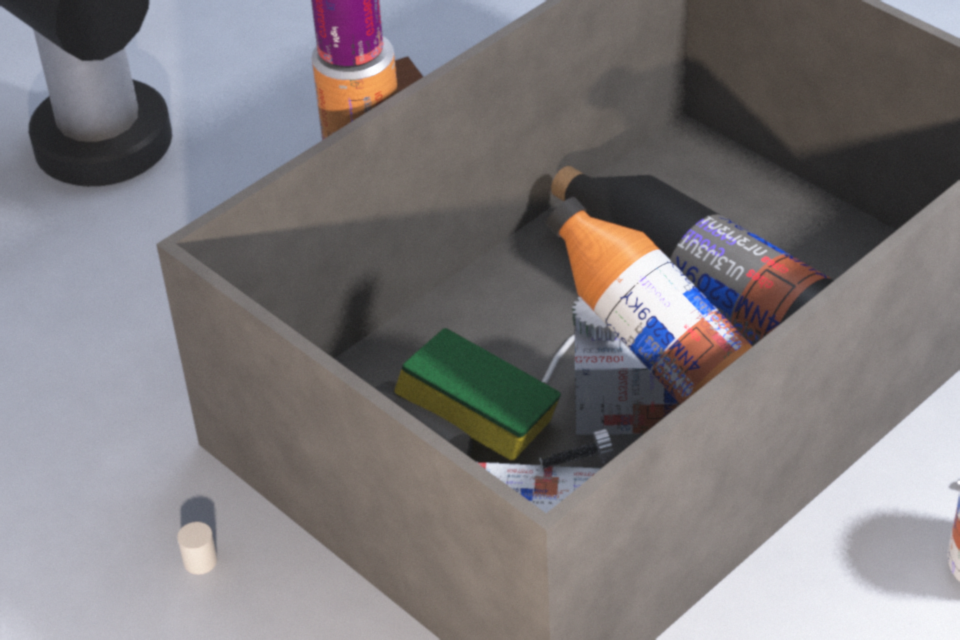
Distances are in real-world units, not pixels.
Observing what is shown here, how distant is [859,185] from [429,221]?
15.48 inches

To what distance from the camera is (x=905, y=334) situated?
4.937ft

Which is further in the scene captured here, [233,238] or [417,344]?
[417,344]

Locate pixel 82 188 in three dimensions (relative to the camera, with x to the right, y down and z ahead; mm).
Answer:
(-373, -124, 1845)

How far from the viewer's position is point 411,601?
1.45 meters

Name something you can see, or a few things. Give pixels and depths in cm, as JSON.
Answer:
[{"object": "bolt", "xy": [587, 450], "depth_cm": 147.2}, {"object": "sponge", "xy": [478, 392], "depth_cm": 155.1}]

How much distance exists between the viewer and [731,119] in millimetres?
1835

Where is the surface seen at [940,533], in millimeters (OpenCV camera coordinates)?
(352, 163, 1503)

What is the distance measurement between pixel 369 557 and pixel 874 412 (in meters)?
0.41

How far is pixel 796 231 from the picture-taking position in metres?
1.75

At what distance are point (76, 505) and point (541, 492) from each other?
38.1 cm

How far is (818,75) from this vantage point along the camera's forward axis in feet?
5.63

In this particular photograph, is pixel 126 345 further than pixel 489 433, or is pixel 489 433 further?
pixel 126 345

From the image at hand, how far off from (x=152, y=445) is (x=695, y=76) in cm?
62.1

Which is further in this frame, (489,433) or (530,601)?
(489,433)

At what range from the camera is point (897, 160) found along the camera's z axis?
5.581 ft

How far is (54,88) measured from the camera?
71.17 inches

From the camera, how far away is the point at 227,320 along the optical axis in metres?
1.43
